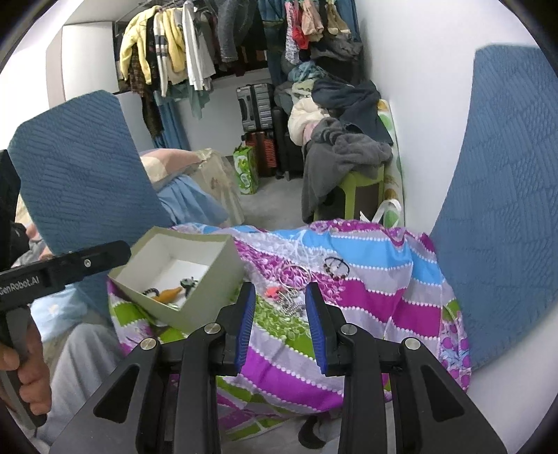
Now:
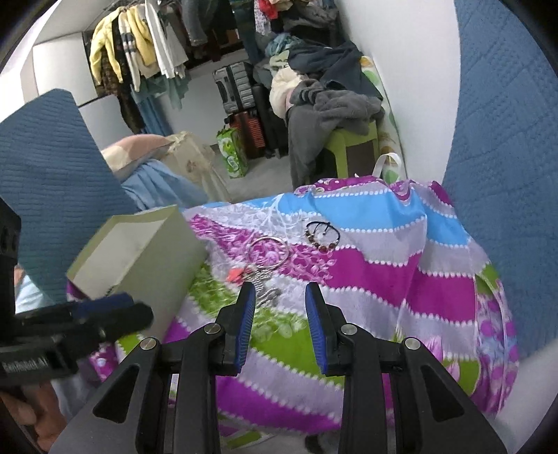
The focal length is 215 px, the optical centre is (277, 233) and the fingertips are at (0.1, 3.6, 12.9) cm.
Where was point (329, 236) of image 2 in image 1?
[341, 269]
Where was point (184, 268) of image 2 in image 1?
[230, 283]
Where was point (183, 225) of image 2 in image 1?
[233, 248]
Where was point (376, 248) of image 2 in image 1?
[374, 281]
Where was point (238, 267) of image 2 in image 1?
[272, 286]
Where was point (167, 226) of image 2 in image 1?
[224, 251]
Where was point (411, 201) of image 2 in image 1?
[403, 250]
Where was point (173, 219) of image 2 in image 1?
[228, 245]
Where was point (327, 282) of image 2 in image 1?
[338, 302]
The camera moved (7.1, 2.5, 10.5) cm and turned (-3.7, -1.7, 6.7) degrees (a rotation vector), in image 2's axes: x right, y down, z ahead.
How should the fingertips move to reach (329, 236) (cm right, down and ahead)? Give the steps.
Match in image 1: (341, 269)
Lens distortion: too large to triangulate
Estimated depth ~ 31.3 cm
Right of the camera = (x - centre x) * depth / focal length = (329 - 277) * 31.3 / 215 = 7.6 cm
Down from the camera = (y - centre y) * depth / focal length = (236 - 233) * 31.3 / 215 = 0.4 cm
From the fingertips = (right, down, depth) - fingertips = (7.6, 0.4, 31.3) - (0.1, 3.6, 12.9) = (7.5, -3.2, 18.4) cm
Between the fingers? no
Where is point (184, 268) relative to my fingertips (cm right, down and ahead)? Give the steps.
Match in image 1: (230, 283)
Lens distortion: too large to triangulate
Estimated depth ~ 29.5 cm
Right of the camera ~ -13.8 cm
Down from the camera ~ 5.2 cm
From the fingertips = (right, down, depth) - fingertips = (-13.8, 5.2, 29.5) - (0.1, 3.6, 12.9) = (-13.9, 1.6, 16.6) cm
Between the fingers? no
